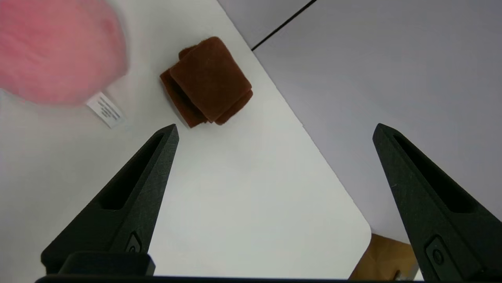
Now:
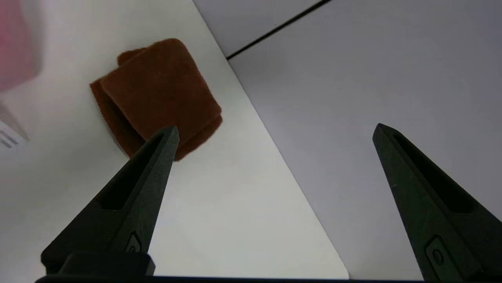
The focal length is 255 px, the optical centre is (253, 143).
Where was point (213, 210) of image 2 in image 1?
[251, 167]
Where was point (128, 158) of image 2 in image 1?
[187, 127]
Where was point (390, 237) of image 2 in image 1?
hidden
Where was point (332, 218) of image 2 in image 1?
[349, 173]
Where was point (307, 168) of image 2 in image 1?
[323, 131]
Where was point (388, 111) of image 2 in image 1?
[373, 69]
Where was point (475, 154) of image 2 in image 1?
[434, 91]
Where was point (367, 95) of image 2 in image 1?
[357, 60]
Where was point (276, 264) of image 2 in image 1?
[304, 213]
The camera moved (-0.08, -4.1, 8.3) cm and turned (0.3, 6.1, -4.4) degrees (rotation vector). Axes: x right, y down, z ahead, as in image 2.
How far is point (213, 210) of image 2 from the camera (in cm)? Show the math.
In image 1: (251, 167)
Lens distortion: small
Without the rotation = (251, 167) rotated by (-0.3, -6.1, 4.4) degrees = (222, 167)
Disparity in y = 167 − 210 = -43 px
Pixels from centre = 167 − 143 = 24 px
Depth = (focal length × move down − pixels from centre × move ahead) ÷ disparity = (255 × (-4.1) − 24 × 8.3) ÷ (-43) = (-1045.5 − 199.2) ÷ (-43) = -1244.7 ÷ (-43) = 28.9 cm
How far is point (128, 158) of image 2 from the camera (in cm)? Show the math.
In image 1: (187, 127)
Lens distortion: small
Without the rotation = (187, 127) rotated by (-0.3, -6.1, 4.4) degrees = (159, 122)
Disparity in y = 122 − 158 = -36 px
Pixels from centre = 122 − 143 = -21 px
Depth = (focal length × move down − pixels from centre × move ahead) ÷ disparity = (255 × (-4.1) − (-21) × 8.3) ÷ (-36) = (-1045.5 − (-174.3)) ÷ (-36) = -871.2 ÷ (-36) = 24.2 cm
